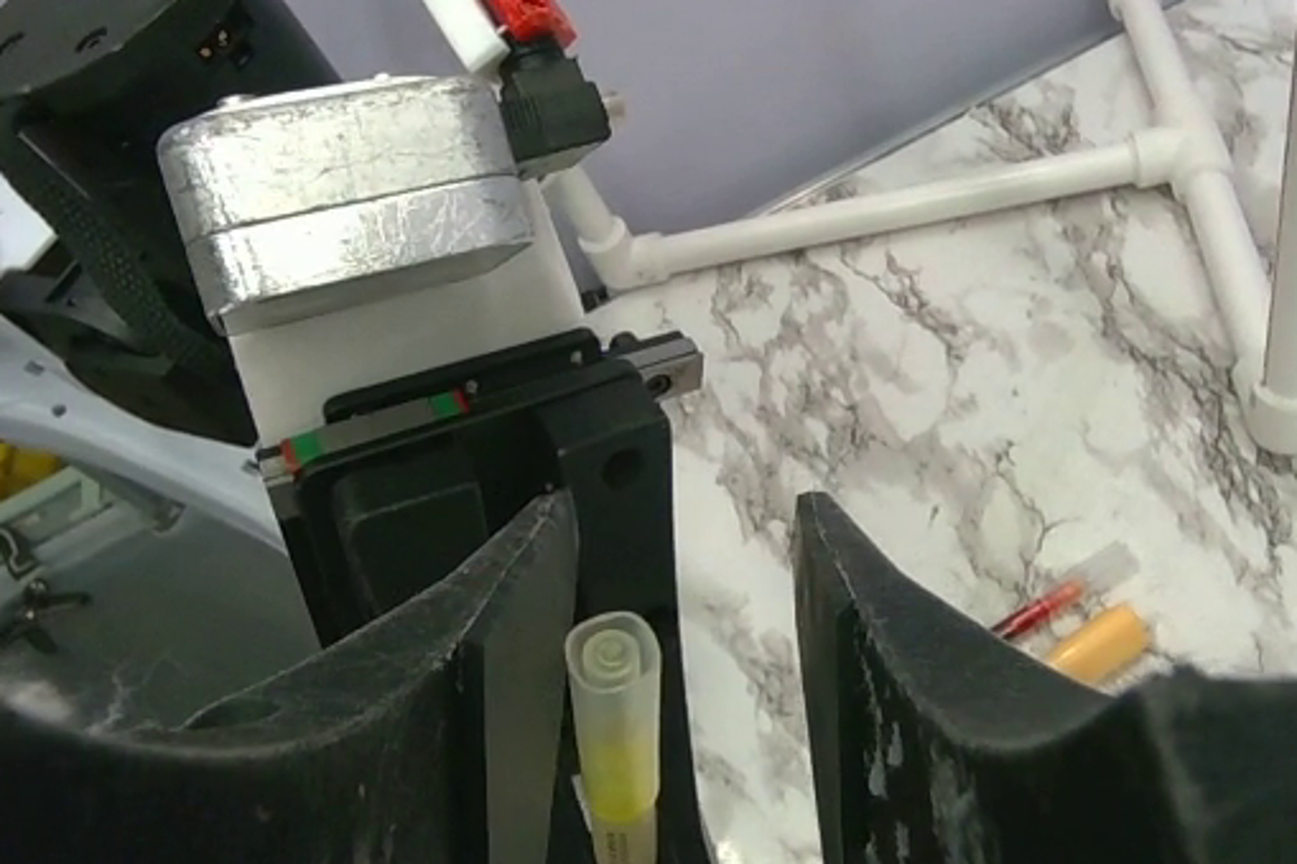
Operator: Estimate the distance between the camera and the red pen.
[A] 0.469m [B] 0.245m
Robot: [A] 0.469m
